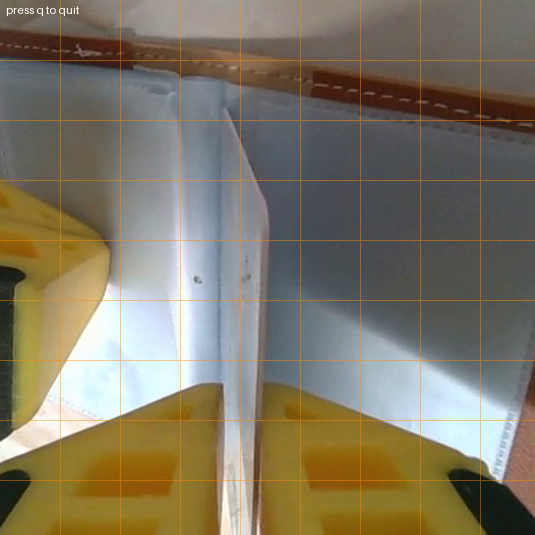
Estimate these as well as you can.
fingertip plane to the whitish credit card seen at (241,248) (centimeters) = 2.2
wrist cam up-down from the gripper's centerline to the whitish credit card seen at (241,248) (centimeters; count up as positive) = 1.8
